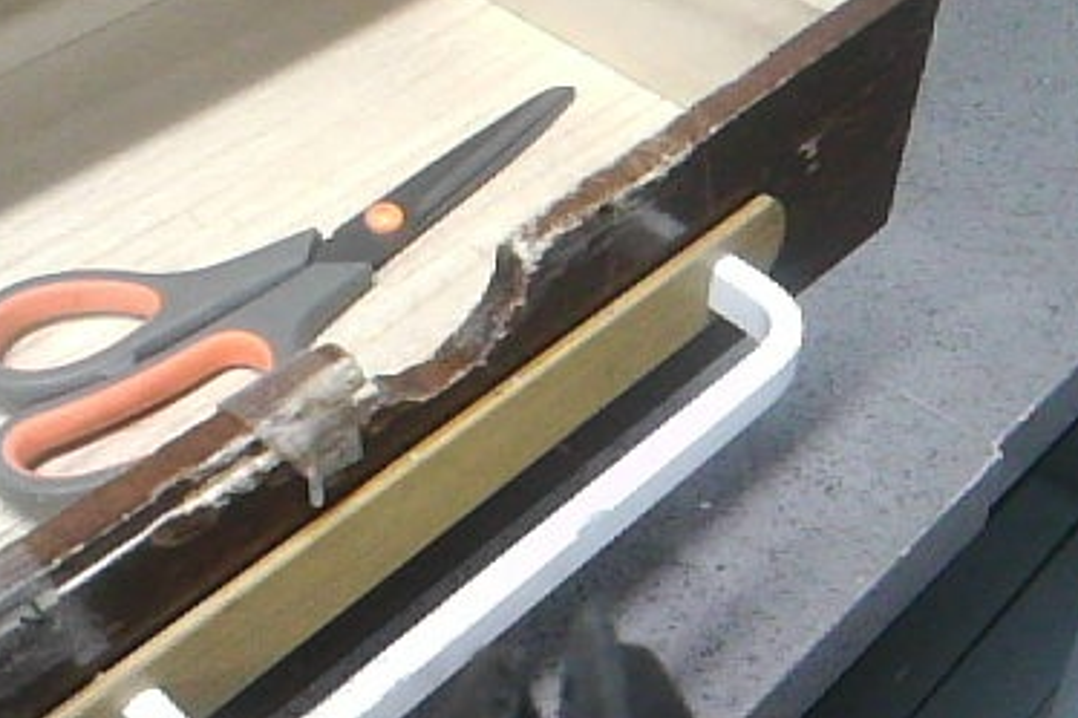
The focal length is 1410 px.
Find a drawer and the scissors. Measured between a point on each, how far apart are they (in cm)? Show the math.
Drawer: at (174, 56), depth ≈ 42.4 cm
Scissors: at (252, 309), depth ≈ 34.0 cm
Offset in the image plane ≈ 9.3 cm
Depth offset = 42.4 - 34.0 = 8.4 cm
Straight-line distance = √(offset in the image plane² + depth offset²) = √(9.3² + 8.4²) = 12.5 cm
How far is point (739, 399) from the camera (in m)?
0.285
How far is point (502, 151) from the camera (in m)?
0.390
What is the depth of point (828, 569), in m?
0.436
